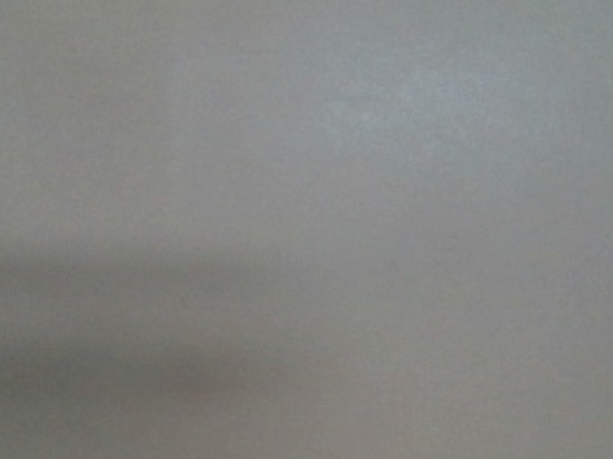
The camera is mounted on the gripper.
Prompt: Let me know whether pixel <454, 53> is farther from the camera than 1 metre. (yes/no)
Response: No

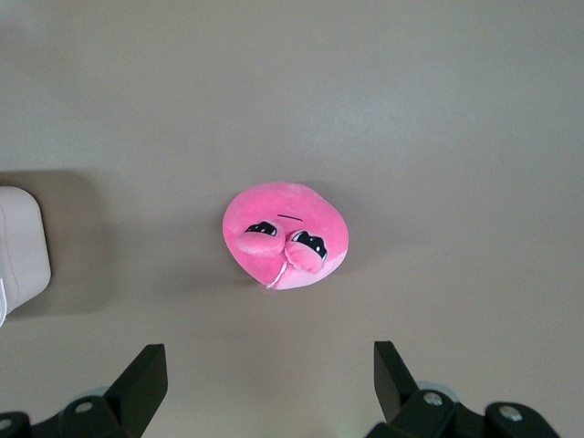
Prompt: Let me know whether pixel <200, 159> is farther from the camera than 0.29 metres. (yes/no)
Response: Yes

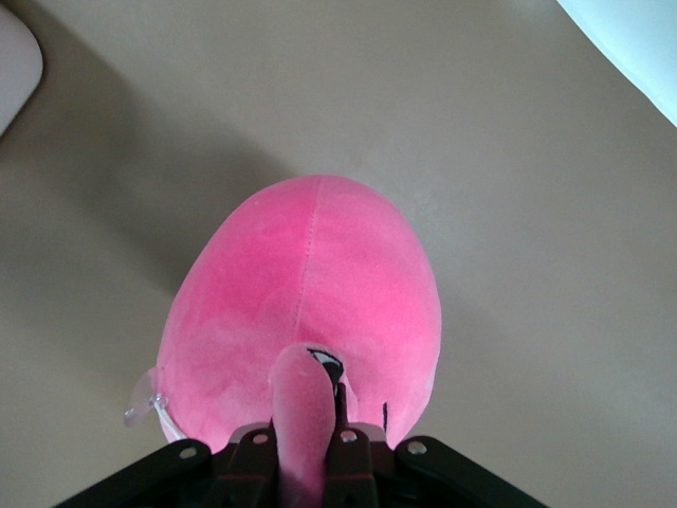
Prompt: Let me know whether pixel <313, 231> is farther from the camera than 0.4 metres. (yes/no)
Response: No

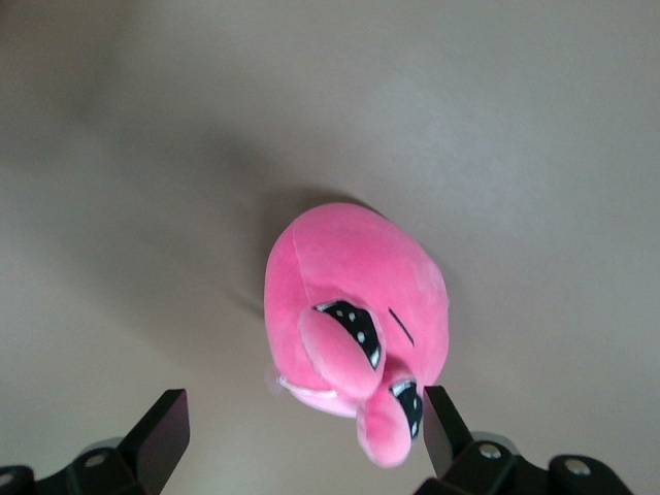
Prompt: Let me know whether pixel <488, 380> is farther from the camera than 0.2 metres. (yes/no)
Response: Yes

